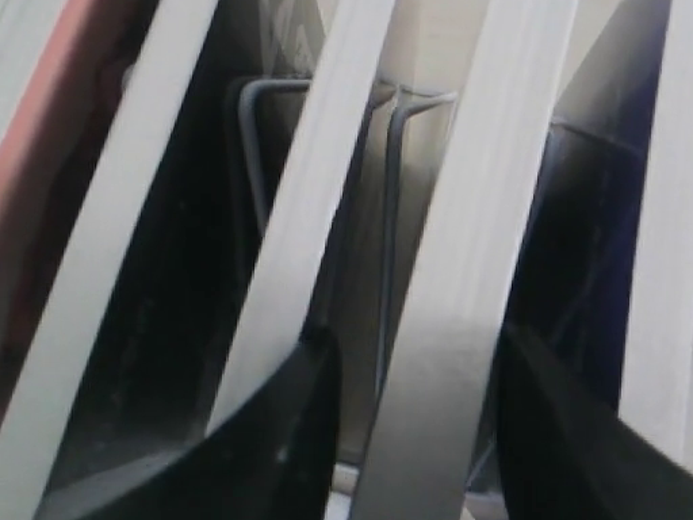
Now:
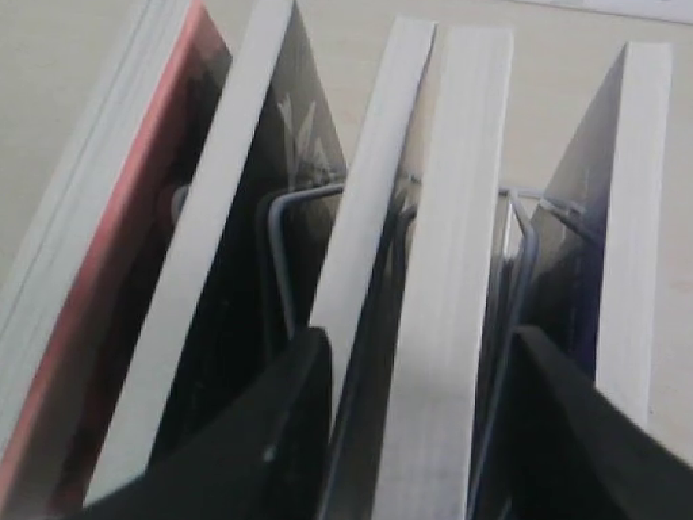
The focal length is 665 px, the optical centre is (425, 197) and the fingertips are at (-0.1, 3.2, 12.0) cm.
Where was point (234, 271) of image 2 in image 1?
[193, 167]
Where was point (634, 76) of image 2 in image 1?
out of view
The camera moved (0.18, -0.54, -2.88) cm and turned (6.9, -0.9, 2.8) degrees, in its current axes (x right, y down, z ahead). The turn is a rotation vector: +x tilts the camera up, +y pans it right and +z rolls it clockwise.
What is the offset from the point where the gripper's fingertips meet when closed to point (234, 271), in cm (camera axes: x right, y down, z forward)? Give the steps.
Match in image 1: (193, 167)
Lens distortion: small
Without the rotation = (193, 167) rotated by (-6.9, 0.9, -2.8) degrees = (205, 258)
Disparity in x = 205 - 234 = -29 px
Pixels from centre = 205 - 425 = -220 px
Depth = (focal length · move right - pixels from centre · move ahead) / disparity = (665 · 0.18 - (-220) · (-2.88)) / (-29) = (119.7 - 633.6) / (-29) = -513.9 / (-29) = 17.7 cm
Right of the camera = (x - centre x) · depth / focal length = (234 - 425) · 17.7 / 665 = -5.1 cm
Down from the camera = (y - centre y) · depth / focal length = (271 - 197) · 17.7 / 665 = 2.0 cm
From the fingertips = (right, down, depth) - fingertips = (-5.1, 2.0, 17.7) - (-0.1, 3.2, 12.0) = (-5.0, -1.2, 5.7) cm
Between the fingers? no
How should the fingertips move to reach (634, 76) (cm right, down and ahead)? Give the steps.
Match in image 1: out of view, so can't triangulate
Depth ≈ 17.0 cm
Right of the camera = (x - centre x) · depth / focal length = (634 - 425) · 17.0 / 665 = 5.3 cm
Down from the camera = (y - centre y) · depth / focal length = (76 - 197) · 17.0 / 665 = -3.1 cm
From the fingertips = (right, down, depth) - fingertips = (5.3, -3.1, 17.0) - (-0.1, 3.2, 12.0) = (5.4, -6.3, 5.0) cm
Between the fingers? no
